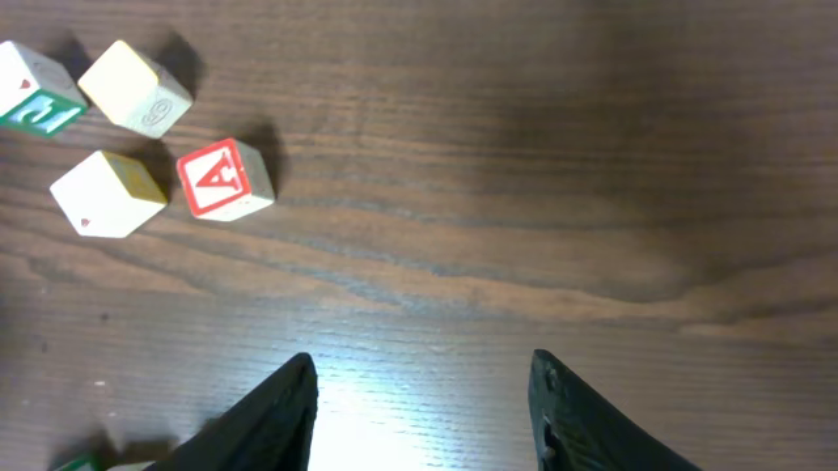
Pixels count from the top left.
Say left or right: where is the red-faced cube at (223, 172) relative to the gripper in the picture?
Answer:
left
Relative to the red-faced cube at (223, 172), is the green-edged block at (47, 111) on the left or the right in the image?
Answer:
left
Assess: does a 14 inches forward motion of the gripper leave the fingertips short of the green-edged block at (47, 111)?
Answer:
nope
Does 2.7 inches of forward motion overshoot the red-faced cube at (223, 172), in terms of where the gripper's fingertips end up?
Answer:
nope
